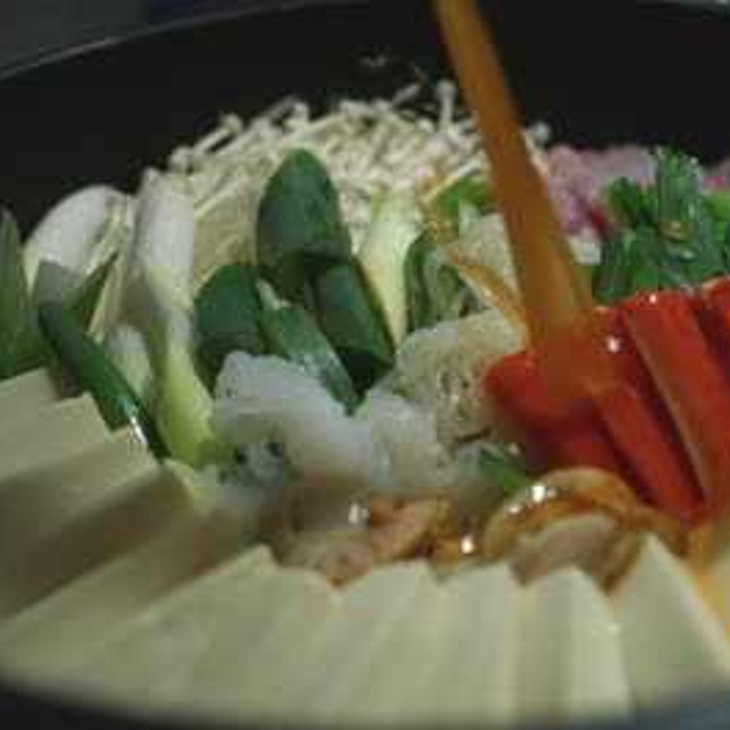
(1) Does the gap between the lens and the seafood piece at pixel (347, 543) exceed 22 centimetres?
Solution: Yes
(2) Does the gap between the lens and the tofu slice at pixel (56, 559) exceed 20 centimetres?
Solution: Yes
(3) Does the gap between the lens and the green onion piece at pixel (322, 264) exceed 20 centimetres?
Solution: Yes
